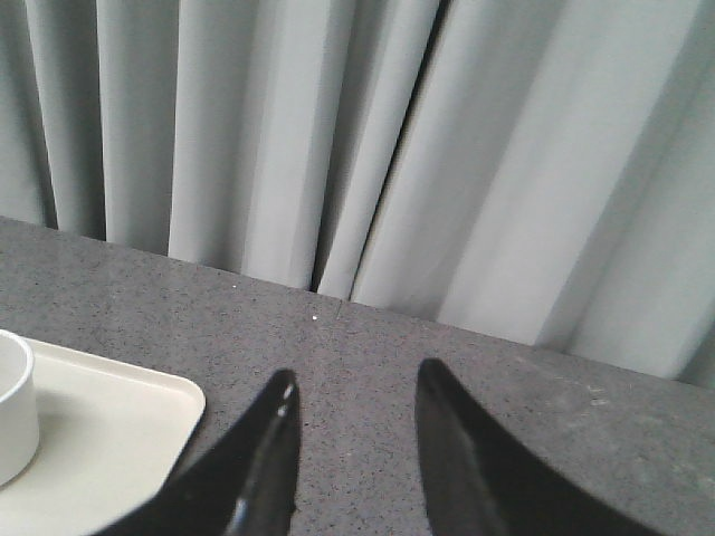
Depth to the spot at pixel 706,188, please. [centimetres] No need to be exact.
58 centimetres

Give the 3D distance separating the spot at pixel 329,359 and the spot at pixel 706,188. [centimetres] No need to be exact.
44 centimetres

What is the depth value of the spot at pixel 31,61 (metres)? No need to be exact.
0.63 metres

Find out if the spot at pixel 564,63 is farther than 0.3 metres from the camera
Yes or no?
yes

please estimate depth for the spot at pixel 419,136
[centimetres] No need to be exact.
57 centimetres

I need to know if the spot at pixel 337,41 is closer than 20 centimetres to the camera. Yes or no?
no

